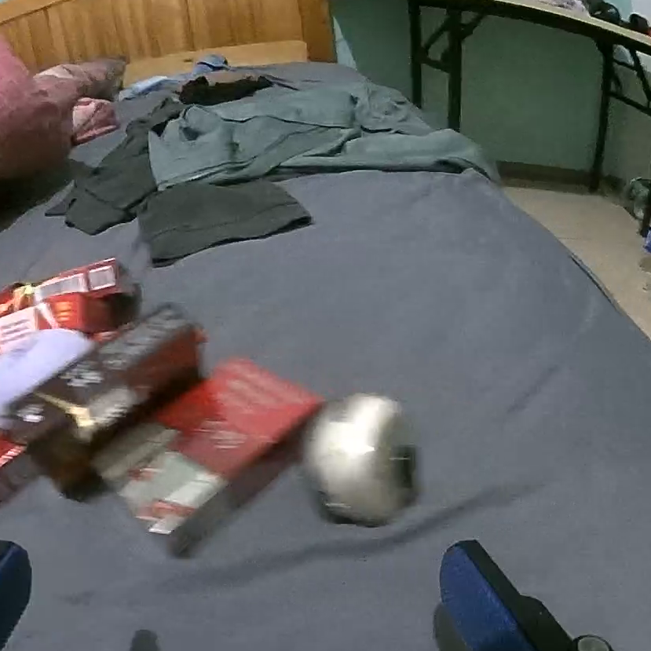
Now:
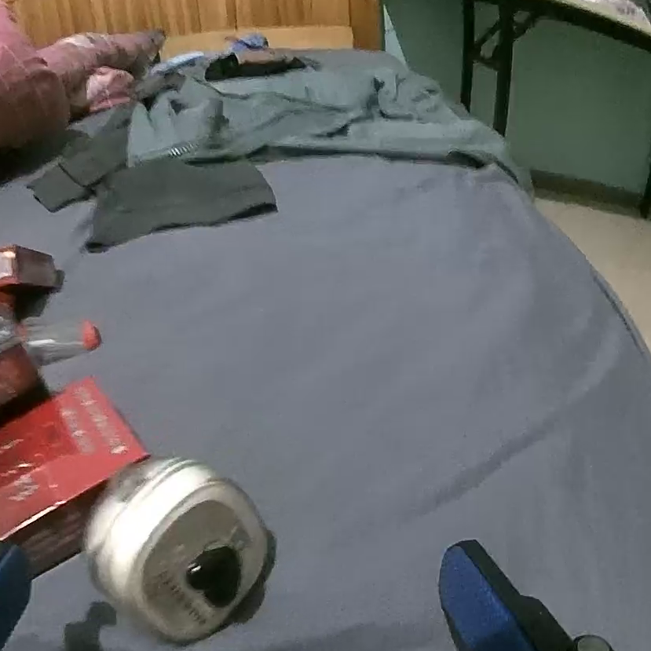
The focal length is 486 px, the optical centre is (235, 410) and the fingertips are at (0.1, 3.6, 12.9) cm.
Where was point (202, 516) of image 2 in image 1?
[394, 425]
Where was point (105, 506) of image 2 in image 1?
[320, 430]
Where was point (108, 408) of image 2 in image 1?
[270, 375]
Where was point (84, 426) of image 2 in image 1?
[256, 390]
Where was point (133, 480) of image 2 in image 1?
[337, 411]
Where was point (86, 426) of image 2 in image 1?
[257, 389]
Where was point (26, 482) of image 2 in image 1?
[226, 435]
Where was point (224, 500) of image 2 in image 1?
[402, 416]
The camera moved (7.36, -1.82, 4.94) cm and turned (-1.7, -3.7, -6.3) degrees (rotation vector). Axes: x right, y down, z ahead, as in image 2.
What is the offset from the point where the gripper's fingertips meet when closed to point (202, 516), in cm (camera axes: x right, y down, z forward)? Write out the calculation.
Same point in image 1: (394, 425)
Lens distortion: small
Without the rotation = (394, 425) rotated by (1.7, 3.7, 6.3) degrees = (427, 430)
Shift in x = 427 - 202 = 225 px
Pixels from centre = 427 - 235 = 192 px
Depth = (focal length * move right - pixels from centre * move ahead) / shift = (486 * 7.36 - 192 * 4.94) / 225 = (3576.96 - 948.48) / 225 = 2628.48 / 225 = 11.7 cm
Right of the camera = (x - centre x) * depth / focal length = (202 - 235) * 11.7 / 486 = -0.8 cm
Down from the camera = (y - centre y) * depth / focal length = (516 - 410) * 11.7 / 486 = 2.6 cm
Offset = (right, down, depth) - fingertips = (-0.8, 2.6, 11.7) - (0.1, 3.6, 12.9) = (-0.9, -1.0, -1.2) cm
Between the fingers? maybe
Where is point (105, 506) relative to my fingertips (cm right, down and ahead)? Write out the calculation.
Same point in image 1: (320, 430)
Lens distortion: small
Without the rotation = (320, 430) rotated by (1.7, 3.7, 6.3) degrees = (351, 427)
Shift in x = 351 - 105 = 246 px
Pixels from centre = 351 - 235 = 116 px
Depth = (focal length * move right - pixels from centre * move ahead) / shift = (486 * 7.36 - 116 * 4.94) / 246 = (3576.96 - 573.04) / 246 = 3003.92 / 246 = 12.2 cm
Right of the camera ≈ -3.4 cm
Down from the camera ≈ 2.5 cm
Offset = (right, down, depth) - fingertips = (-3.4, 2.5, 12.2) - (0.1, 3.6, 12.9) = (-3.5, -1.1, -0.7) cm
Between the fingers? maybe
